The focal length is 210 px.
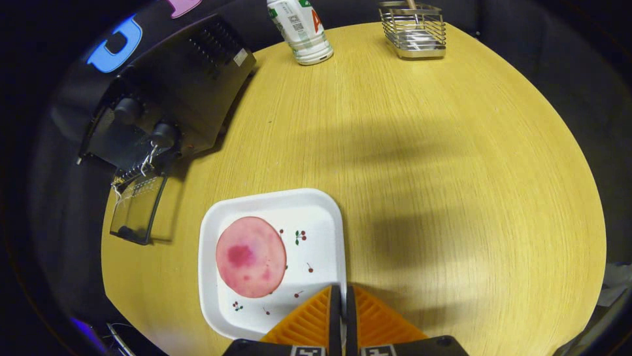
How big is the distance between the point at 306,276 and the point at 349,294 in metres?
0.048

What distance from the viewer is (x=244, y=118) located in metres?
0.294

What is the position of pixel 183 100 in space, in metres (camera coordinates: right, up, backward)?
(-0.158, 0.108, -0.200)

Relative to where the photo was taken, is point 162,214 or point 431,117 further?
point 162,214

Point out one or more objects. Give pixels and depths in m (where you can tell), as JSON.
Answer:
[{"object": "wire basket", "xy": [412, 30]}, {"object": "white plastic bottle", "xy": [298, 23]}, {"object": "food", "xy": [249, 256], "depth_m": 0.182}, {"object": "white square plate", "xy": [314, 217], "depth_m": 0.179}, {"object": "toaster oven", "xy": [173, 99]}]

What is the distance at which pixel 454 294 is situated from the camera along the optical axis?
10.9 cm

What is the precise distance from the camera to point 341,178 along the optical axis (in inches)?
7.43

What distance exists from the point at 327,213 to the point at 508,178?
0.166 metres

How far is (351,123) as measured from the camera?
216mm

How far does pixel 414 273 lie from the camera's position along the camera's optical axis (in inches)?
5.06

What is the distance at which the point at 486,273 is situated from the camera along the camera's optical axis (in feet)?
0.346

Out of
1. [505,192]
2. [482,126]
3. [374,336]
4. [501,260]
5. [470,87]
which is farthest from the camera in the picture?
[470,87]

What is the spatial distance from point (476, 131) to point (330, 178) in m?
0.153

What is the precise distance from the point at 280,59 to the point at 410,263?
44.2cm

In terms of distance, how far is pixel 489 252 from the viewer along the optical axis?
4.43 inches

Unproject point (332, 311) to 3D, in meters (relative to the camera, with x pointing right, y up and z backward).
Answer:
(0.007, -0.085, -0.097)

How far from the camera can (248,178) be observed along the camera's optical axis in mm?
231

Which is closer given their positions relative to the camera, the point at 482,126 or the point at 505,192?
the point at 505,192
